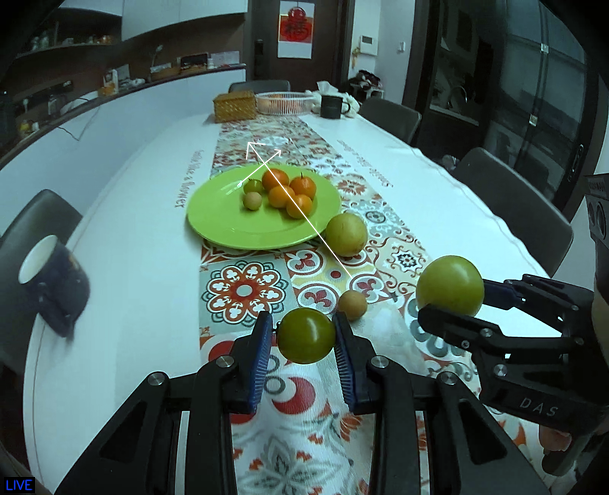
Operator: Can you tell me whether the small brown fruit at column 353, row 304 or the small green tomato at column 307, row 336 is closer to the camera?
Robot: Of the small brown fruit at column 353, row 304 and the small green tomato at column 307, row 336, the lower depth value goes to the small green tomato.
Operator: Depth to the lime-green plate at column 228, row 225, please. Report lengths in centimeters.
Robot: The camera sees the lime-green plate at column 228, row 225 at a depth of 29.7 centimetres.
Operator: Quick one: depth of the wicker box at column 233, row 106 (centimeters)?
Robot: Seen from the camera, the wicker box at column 233, row 106 lies at a depth of 69.6 centimetres.
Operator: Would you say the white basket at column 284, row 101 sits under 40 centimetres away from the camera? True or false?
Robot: false
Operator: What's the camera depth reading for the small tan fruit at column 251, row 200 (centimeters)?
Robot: The small tan fruit at column 251, row 200 lies at roughly 31.1 centimetres from the camera.
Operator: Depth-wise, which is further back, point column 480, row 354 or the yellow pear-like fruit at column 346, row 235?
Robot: In this photo, of point column 480, row 354 and the yellow pear-like fruit at column 346, row 235, the more distant one is the yellow pear-like fruit at column 346, row 235.
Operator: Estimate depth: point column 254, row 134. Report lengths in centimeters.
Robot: The photo places point column 254, row 134 at a depth of 60.2 centimetres.
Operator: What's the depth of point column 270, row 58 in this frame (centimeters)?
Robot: The camera is separated from point column 270, row 58 by 159.9 centimetres.
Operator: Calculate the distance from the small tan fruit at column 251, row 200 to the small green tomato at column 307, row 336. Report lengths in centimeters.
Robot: The distance of the small tan fruit at column 251, row 200 from the small green tomato at column 307, row 336 is about 24.8 centimetres.
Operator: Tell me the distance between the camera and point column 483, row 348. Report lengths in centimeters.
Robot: The camera is separated from point column 483, row 348 by 8.0 centimetres.
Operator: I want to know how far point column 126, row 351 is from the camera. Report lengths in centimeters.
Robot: Point column 126, row 351 is at a depth of 17.2 centimetres.
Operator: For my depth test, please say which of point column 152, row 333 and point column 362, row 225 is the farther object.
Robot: Seen from the camera, of point column 152, row 333 and point column 362, row 225 the further one is point column 362, row 225.
